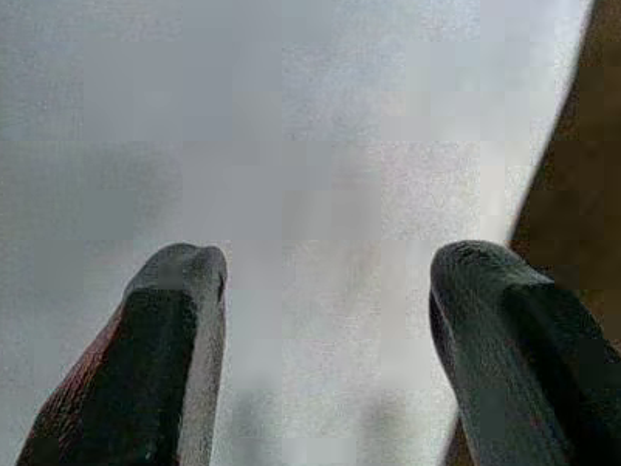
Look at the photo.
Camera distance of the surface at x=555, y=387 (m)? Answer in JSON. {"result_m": 0.067}
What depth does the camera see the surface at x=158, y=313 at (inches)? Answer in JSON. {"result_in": 2.9}
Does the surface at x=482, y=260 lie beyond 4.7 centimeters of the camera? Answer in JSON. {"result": true}
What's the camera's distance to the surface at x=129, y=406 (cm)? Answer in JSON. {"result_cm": 6.2}
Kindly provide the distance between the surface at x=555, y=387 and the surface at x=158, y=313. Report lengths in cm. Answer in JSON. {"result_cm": 4.4}
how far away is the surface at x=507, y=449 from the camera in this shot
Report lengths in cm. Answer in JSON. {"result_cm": 7.9}
